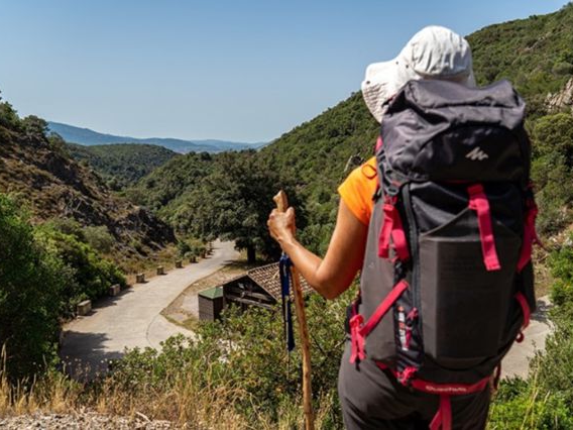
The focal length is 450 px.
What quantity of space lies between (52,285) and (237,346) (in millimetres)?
5191

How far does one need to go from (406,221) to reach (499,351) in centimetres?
51

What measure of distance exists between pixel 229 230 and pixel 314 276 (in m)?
27.0

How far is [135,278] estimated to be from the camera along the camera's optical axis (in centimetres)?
2646

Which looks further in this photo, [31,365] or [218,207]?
[218,207]

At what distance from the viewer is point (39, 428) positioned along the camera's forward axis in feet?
11.8

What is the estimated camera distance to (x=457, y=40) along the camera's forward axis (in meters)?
1.43

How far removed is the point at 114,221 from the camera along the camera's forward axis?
3663 centimetres

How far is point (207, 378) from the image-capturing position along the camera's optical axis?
5092mm

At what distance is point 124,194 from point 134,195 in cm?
742

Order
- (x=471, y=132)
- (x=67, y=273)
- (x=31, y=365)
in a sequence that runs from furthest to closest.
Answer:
(x=67, y=273)
(x=31, y=365)
(x=471, y=132)

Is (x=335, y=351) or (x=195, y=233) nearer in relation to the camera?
(x=335, y=351)

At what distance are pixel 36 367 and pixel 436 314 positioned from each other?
9527mm

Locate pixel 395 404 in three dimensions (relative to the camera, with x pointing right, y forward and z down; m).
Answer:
(0.37, 1.54, 0.64)

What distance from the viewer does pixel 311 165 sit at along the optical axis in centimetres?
5574

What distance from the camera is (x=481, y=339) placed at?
1297 mm

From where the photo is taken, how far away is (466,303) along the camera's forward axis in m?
1.25

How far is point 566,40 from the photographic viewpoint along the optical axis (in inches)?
1866

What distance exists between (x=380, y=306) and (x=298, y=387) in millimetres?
6109

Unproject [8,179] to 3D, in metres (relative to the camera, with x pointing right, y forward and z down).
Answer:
(-19.54, 31.59, -2.52)

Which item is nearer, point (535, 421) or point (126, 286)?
point (535, 421)

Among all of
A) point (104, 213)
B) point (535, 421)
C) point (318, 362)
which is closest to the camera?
point (535, 421)

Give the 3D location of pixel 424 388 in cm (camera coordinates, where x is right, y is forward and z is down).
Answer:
(42, 141, 53)
